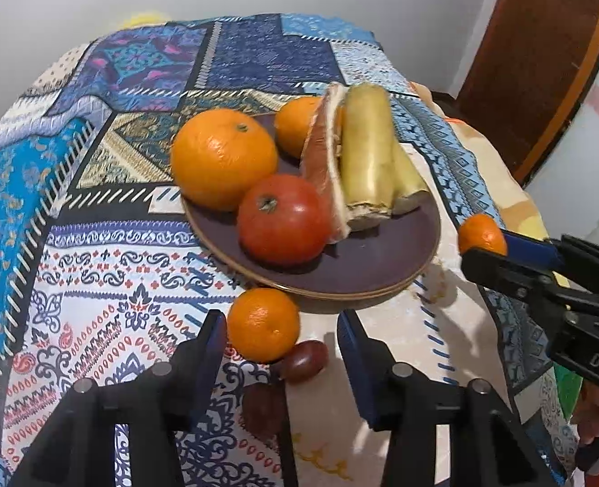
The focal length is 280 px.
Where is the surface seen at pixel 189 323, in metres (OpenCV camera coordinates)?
(-0.061, 0.044, 0.140)

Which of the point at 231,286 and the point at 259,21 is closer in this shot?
the point at 231,286

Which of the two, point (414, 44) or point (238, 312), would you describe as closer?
point (238, 312)

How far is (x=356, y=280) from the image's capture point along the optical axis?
15.7cm

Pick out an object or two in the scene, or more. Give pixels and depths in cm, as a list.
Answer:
- red tomato (283,219): 12.8 cm
- small tangerine (482,234): 12.3 cm
- dark purple plate (373,266): 17.1 cm
- patchwork tablecloth (102,248): 15.0 cm
- pink grapefruit wedge (324,153): 16.2 cm

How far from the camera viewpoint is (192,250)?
16.5 cm

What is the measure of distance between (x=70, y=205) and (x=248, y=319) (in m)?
0.174

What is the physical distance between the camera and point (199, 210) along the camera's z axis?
0.530 ft

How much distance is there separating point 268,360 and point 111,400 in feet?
0.258

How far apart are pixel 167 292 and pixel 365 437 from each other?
0.453 feet

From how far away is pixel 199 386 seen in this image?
0.074 m

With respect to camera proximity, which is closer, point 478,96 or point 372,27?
point 372,27

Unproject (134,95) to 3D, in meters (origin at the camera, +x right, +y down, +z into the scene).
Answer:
(-0.195, -0.179, 0.255)

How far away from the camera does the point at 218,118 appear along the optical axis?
144mm

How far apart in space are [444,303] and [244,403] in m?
0.147

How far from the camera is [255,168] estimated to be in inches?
5.84

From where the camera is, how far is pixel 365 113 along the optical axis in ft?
0.575

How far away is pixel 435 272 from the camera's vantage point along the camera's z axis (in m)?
0.190
